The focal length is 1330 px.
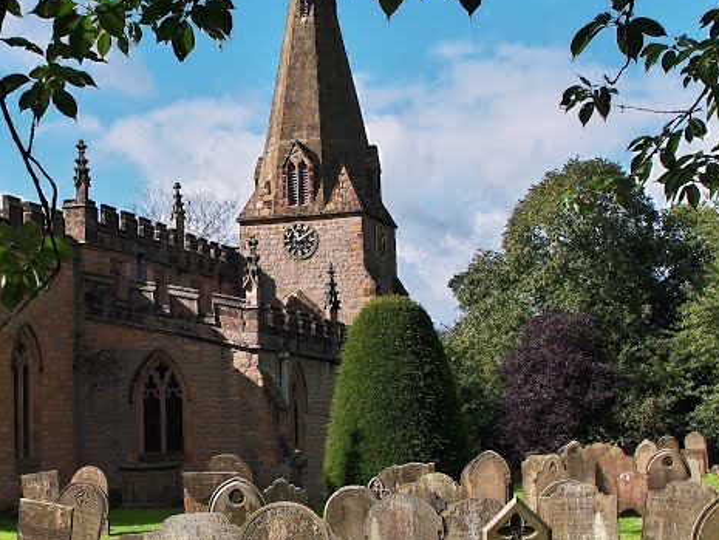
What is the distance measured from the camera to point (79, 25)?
448 cm

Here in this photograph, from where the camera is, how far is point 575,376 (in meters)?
41.4

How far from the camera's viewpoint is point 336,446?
22994 mm

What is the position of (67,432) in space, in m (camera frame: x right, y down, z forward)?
(-6.74, 3.75, 30.09)

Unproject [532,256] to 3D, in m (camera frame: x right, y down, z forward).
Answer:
(6.15, -0.49, 48.48)

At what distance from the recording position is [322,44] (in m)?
46.6

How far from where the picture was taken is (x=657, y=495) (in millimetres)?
10989

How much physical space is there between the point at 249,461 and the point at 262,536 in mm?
22003

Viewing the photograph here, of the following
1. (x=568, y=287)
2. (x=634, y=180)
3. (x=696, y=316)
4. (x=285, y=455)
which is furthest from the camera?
(x=568, y=287)

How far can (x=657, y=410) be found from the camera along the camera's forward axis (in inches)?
1646

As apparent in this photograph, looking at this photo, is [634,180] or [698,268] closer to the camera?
[634,180]

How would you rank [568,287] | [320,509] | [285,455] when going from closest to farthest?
[320,509]
[285,455]
[568,287]

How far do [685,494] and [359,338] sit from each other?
1290 centimetres

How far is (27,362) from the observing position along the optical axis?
2878 cm

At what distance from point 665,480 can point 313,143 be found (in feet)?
90.7

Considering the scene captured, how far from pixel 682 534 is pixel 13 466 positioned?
19402 mm

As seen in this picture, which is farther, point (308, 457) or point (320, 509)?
point (308, 457)

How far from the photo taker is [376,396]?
75.2 ft

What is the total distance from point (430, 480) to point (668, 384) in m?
27.6

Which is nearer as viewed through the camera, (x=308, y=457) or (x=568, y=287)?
(x=308, y=457)

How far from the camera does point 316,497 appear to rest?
32237 millimetres

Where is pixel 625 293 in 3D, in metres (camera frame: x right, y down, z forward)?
(8.89, 0.79, 45.86)

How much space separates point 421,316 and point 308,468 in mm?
11965
